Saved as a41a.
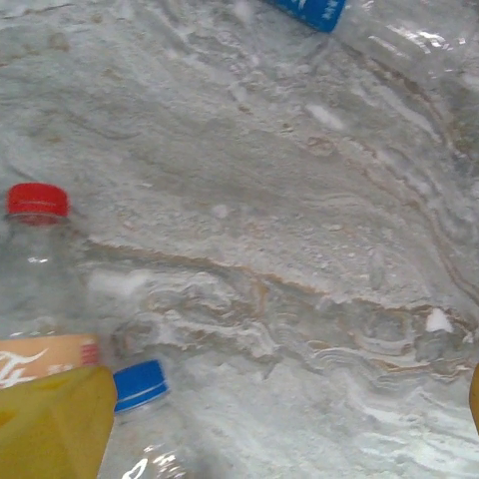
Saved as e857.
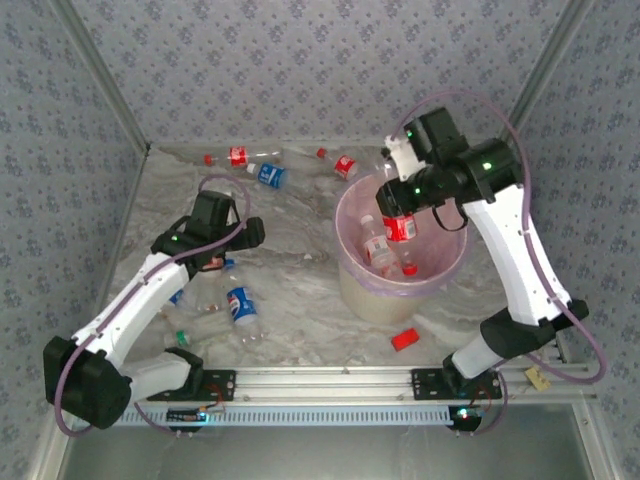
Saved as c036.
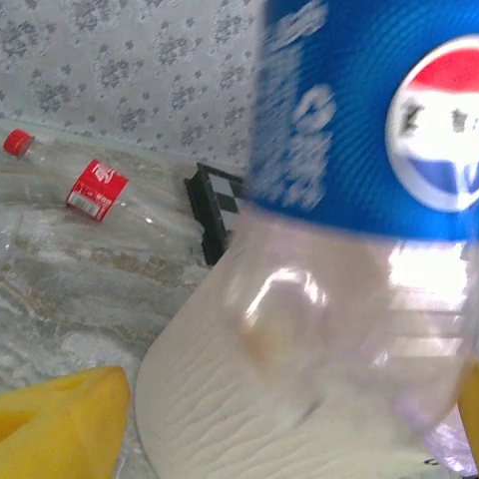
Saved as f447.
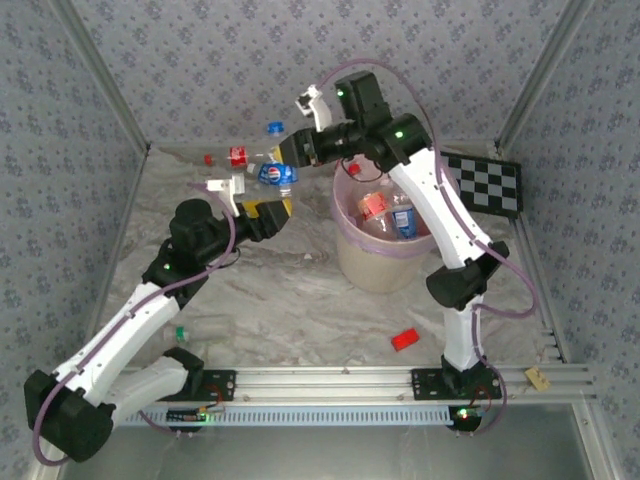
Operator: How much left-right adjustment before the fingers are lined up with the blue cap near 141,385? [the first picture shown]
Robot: left by 76 mm
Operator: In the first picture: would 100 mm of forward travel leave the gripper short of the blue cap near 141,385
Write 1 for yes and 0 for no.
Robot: 0
